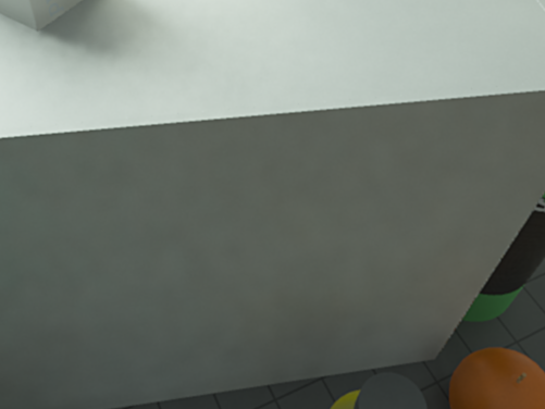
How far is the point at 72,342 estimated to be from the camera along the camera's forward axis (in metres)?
0.329

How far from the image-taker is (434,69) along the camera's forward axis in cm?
24.0

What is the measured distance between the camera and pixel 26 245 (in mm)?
254

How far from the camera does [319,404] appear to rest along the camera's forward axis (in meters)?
0.424

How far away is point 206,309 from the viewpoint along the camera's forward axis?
0.327 m

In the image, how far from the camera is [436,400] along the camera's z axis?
0.431 meters

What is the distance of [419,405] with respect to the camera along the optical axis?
0.901 feet

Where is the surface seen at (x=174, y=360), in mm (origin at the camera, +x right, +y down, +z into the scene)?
(-58, 93, 371)

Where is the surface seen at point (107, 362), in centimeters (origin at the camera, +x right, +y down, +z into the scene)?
(-9.5, 9.1, 35.6)

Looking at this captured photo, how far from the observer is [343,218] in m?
0.282

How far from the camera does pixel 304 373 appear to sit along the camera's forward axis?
1.396ft
